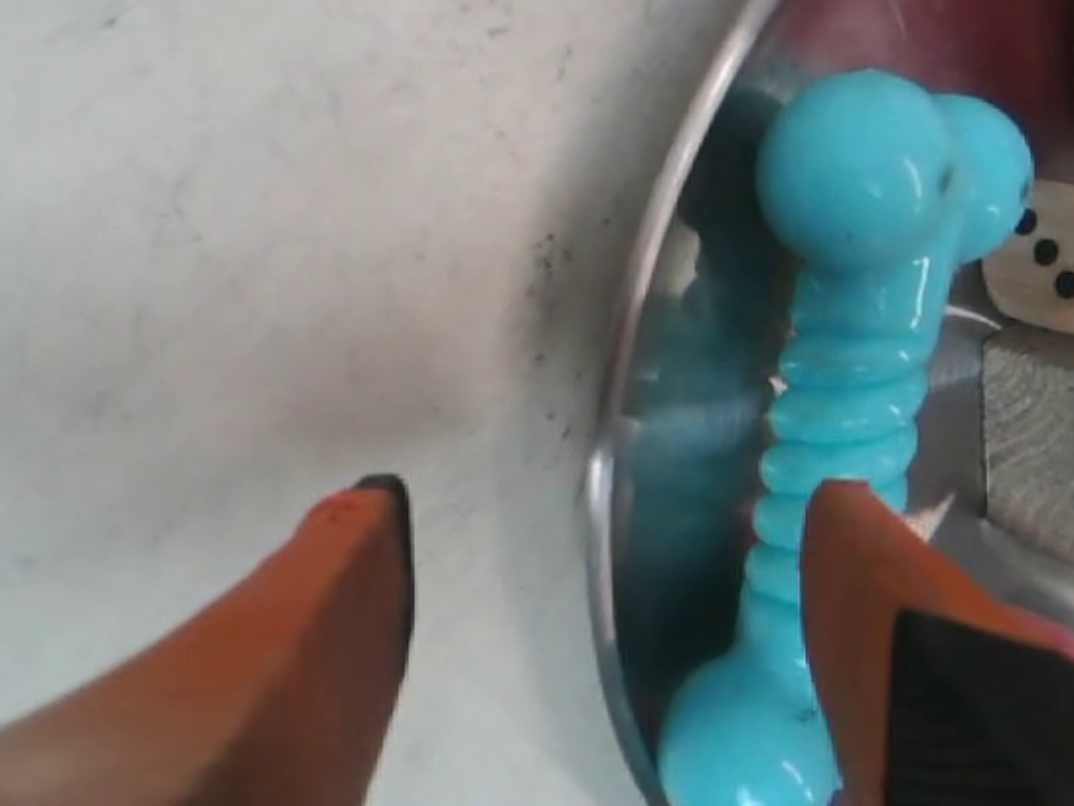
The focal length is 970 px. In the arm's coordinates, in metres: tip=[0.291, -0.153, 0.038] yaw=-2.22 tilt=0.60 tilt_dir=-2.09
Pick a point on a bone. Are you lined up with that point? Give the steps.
Bone: pixel (857, 311)
Spot straight below the gripper: (472, 433)
Offset right in the image ≈ 0.056 m
Offset up in the image ≈ 0.017 m
Image right, in the arm's axes = (cos(yaw), sin(yaw)) = (cos(-2.22), sin(-2.22)) = (-0.605, -0.797)
Image up, in the arm's axes = (-sin(yaw), cos(yaw)) = (0.797, -0.605)
Move = offset right × image right + offset up × image up = 0.056 × (-0.605, -0.797) + 0.017 × (0.797, -0.605) = (-0.020, -0.055) m
Goal = tip + move = (0.291, -0.153) + (-0.020, -0.055) = (0.271, -0.208) m
Distance to move = √((-0.020)² + (-0.055)²) = 0.059 m
Lined up (within 0.02 m)? 0.059 ≥ 0.02, so no
